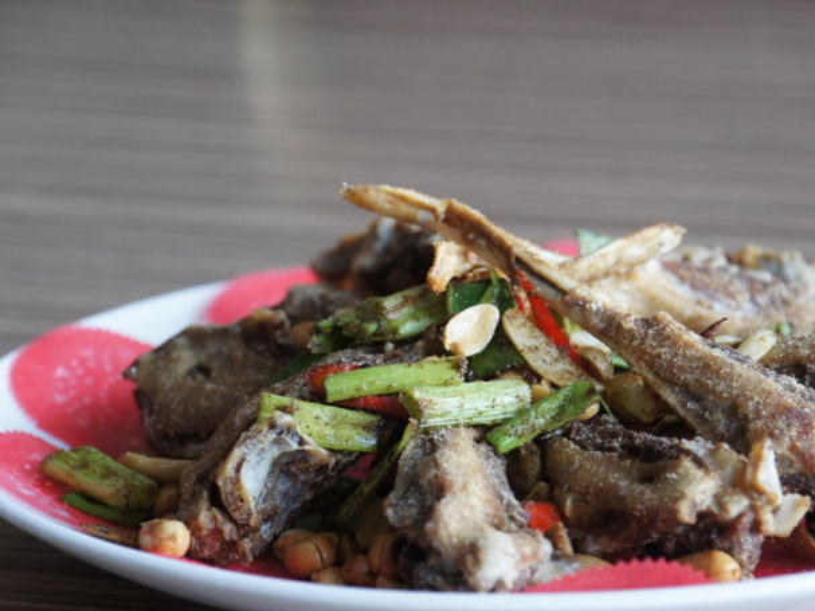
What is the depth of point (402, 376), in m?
0.945
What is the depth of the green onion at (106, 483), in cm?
93.0
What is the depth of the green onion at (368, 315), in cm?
97.8
